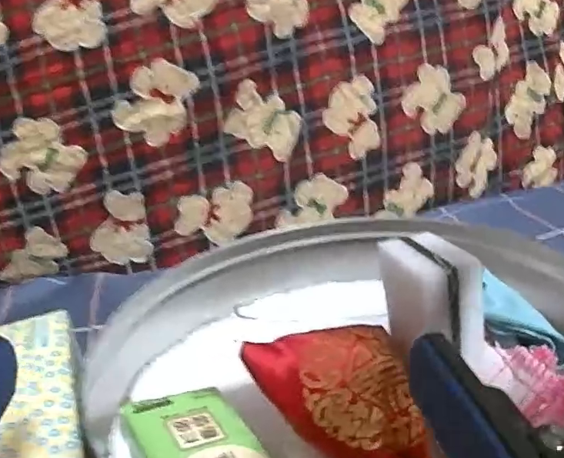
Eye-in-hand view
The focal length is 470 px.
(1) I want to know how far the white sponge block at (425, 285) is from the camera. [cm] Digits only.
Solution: 17.9
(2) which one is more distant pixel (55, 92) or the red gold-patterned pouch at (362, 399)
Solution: pixel (55, 92)
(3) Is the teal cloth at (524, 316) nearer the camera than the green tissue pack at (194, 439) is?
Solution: nope
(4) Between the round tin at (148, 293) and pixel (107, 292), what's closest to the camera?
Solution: round tin at (148, 293)
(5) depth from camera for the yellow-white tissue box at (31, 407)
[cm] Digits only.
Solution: 17.6
